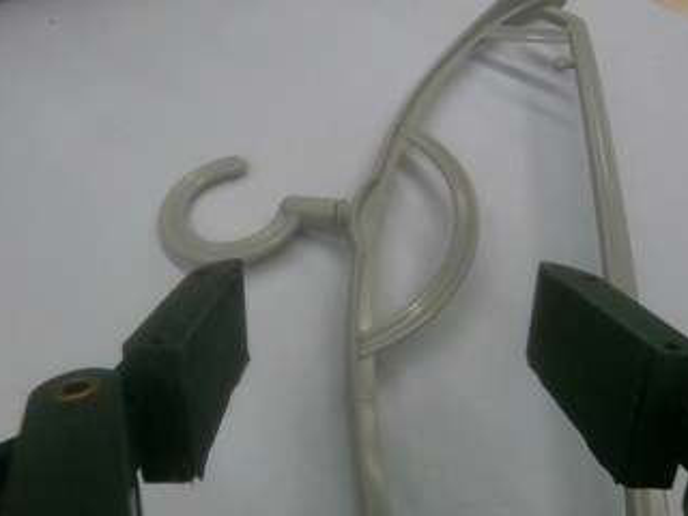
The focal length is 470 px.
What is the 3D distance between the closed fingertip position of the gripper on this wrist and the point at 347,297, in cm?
7.9

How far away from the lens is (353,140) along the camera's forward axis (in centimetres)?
24.2

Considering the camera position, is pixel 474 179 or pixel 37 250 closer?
pixel 37 250

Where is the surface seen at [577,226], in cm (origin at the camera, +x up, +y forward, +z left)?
(1.5, 21.7, -10.9)

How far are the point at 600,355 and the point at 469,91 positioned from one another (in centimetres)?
22.3

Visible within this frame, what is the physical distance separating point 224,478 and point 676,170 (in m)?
0.257

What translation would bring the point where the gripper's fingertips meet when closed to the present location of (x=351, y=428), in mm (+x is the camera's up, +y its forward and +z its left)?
(-53, 50, 7)

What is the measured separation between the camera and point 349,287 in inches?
7.03

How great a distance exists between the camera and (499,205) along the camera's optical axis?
22.2 centimetres

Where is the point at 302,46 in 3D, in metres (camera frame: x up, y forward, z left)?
(0.130, 0.285, 0.026)

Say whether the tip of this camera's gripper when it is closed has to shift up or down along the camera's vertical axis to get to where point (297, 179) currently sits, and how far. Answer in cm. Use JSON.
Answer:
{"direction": "up", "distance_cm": 4.4}

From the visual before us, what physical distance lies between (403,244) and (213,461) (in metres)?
0.114

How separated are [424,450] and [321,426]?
0.119ft

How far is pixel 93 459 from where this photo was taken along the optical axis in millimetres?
53

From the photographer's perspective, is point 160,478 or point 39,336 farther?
point 39,336

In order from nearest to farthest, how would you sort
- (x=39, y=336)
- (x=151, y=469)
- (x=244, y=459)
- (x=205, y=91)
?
(x=151, y=469) → (x=244, y=459) → (x=39, y=336) → (x=205, y=91)

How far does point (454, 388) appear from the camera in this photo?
17.3 centimetres

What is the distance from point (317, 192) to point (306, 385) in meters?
0.093

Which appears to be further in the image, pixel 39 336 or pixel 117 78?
pixel 117 78

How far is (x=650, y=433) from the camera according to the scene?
7.1 centimetres

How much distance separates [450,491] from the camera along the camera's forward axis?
153mm

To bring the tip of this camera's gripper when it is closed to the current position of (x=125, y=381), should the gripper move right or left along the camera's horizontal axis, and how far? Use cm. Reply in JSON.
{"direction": "left", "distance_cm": 4.1}

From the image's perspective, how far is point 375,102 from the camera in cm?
26.0

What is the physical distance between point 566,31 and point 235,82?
0.653 ft

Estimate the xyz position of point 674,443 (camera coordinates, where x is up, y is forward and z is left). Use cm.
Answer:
(-2.8, 7.1, -5.0)

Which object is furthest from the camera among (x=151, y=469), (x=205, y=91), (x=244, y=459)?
(x=205, y=91)

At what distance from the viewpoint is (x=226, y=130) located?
0.795 ft
